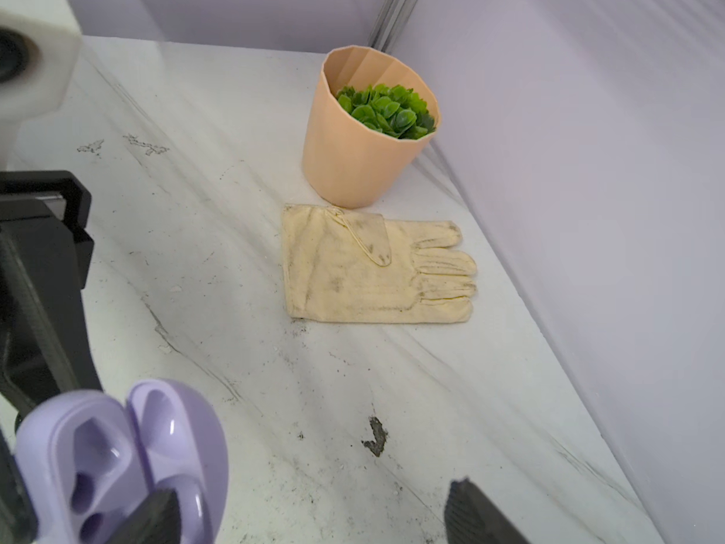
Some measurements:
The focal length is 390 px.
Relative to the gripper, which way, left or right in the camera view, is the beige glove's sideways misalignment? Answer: Right
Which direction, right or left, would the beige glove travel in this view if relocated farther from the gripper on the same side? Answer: Right
